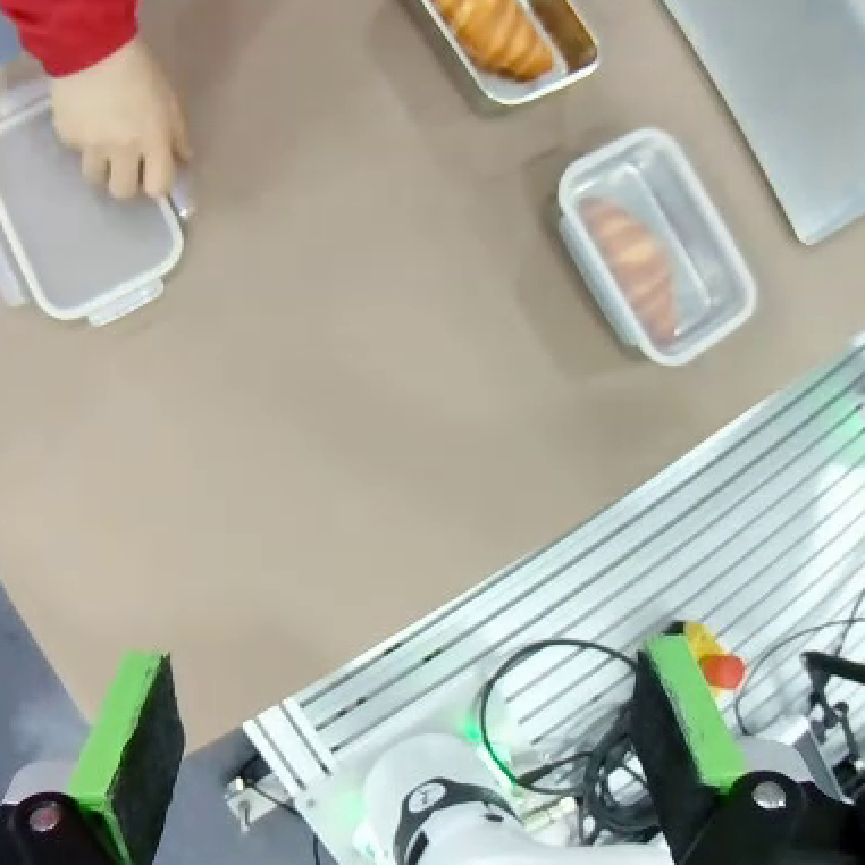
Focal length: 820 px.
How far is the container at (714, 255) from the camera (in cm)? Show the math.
True size ≈ 19.5 cm
Opposite edges: (595, 151), (709, 347)
Apparent size = √((709 − 595)² + (347 − 151)²) = 227 px
Distance from the camera = focal length × true size ÷ apparent size = 820 × 19.5 ÷ 227 = 70.4 cm
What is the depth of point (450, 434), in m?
0.685
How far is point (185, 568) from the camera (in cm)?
63.9
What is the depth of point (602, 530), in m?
0.862
